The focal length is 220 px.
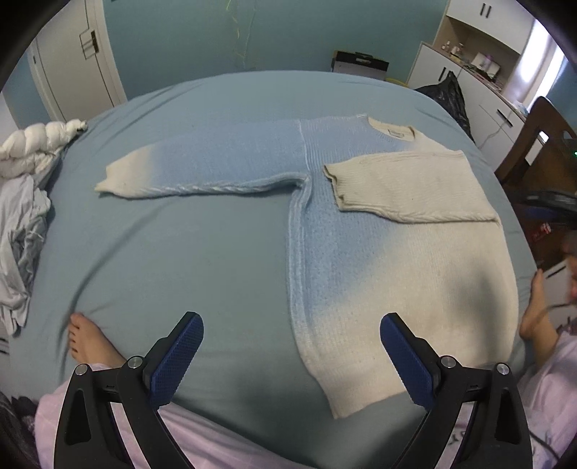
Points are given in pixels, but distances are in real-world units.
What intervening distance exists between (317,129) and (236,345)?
0.470 meters

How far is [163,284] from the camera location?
29.7 cm

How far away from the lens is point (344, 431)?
9.03 inches

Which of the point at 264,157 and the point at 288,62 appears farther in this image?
the point at 288,62

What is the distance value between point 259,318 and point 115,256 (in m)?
0.280

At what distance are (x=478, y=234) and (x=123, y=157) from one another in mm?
883

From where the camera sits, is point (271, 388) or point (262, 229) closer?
point (271, 388)

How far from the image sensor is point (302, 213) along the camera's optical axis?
355mm

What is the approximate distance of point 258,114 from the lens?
488 mm

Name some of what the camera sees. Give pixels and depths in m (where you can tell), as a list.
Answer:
- bed (162, 271): 0.306 m
- blue-and-cream knit sweater (361, 253): 0.342 m
- wooden chair (541, 144)

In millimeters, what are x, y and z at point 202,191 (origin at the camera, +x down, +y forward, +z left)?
(-105, 370, 162)

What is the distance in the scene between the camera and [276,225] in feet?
1.161

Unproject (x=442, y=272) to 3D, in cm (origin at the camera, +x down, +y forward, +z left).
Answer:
(4.1, 34.0, -27.6)

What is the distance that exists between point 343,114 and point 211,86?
18.01 inches

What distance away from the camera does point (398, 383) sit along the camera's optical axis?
10.22 inches

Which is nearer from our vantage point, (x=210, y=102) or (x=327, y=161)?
(x=327, y=161)

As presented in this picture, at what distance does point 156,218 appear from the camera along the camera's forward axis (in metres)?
0.343

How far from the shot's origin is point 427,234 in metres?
0.370
